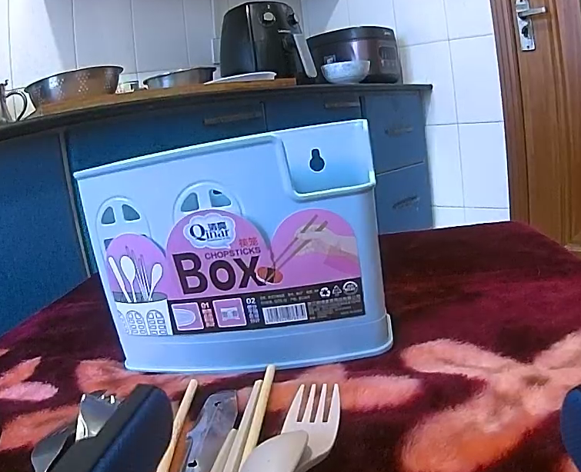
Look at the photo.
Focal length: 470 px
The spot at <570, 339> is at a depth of 0.244 metres.
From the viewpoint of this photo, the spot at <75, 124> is 0.712 metres away.
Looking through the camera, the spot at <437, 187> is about 1.649 metres away.
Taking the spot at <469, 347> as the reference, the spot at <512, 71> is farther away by 1.079 metres.
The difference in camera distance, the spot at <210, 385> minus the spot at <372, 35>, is -1.157 metres.
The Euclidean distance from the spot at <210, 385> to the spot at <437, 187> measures 1.523 metres.
